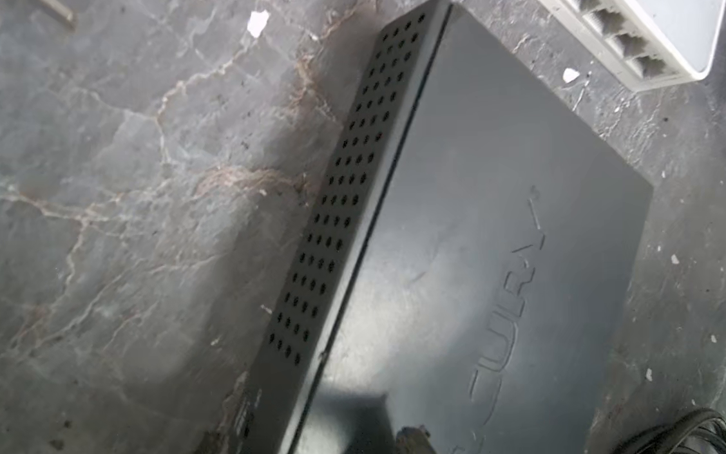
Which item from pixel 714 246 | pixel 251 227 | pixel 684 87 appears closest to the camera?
pixel 251 227

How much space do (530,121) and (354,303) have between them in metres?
0.067

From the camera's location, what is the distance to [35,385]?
3.25 inches

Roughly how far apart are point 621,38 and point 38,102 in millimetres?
187

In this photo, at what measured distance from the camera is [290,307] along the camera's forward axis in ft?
0.340

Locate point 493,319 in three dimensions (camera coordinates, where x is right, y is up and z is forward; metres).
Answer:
(0.033, -0.022, 0.117)

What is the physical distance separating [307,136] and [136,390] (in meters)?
0.070

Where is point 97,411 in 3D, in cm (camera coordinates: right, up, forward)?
(-5.8, -3.8, 8.9)

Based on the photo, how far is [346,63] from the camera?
0.118 meters

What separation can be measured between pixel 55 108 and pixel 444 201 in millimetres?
87

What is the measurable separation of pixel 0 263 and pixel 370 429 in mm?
83

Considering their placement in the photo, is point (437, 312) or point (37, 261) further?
point (437, 312)

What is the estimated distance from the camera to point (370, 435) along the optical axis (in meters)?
0.097

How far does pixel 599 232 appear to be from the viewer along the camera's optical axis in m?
0.141

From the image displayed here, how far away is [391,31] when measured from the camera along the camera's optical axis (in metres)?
0.115

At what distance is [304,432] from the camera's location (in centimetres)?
8.8

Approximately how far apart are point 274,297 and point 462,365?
0.161 ft

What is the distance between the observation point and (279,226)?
0.110 meters

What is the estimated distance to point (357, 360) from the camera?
0.094 meters

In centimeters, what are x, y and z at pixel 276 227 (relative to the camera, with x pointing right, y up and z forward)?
(-2.3, 0.0, 10.9)

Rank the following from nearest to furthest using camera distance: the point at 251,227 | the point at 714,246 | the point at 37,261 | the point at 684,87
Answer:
the point at 37,261 → the point at 251,227 → the point at 684,87 → the point at 714,246

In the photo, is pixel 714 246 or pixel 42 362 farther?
pixel 714 246

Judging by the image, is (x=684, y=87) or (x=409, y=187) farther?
(x=684, y=87)
